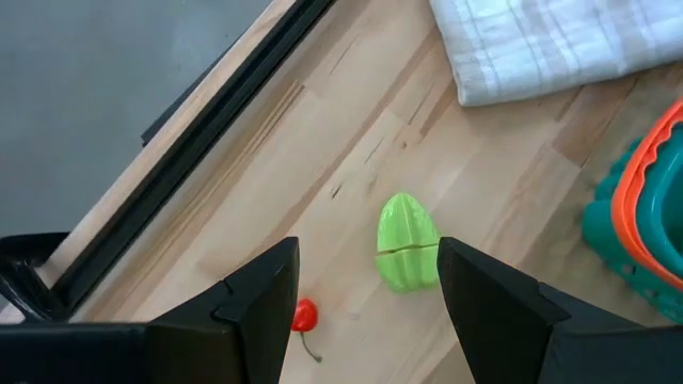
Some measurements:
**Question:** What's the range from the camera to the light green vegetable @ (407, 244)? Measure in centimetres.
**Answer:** 26.1 cm

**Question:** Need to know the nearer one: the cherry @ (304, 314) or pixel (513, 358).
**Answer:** pixel (513, 358)

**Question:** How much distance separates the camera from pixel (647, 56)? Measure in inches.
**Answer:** 11.7 in

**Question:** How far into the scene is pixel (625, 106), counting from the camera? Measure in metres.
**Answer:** 0.318 m

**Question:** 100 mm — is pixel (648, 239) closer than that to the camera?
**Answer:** no

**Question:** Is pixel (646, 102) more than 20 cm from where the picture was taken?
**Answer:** yes

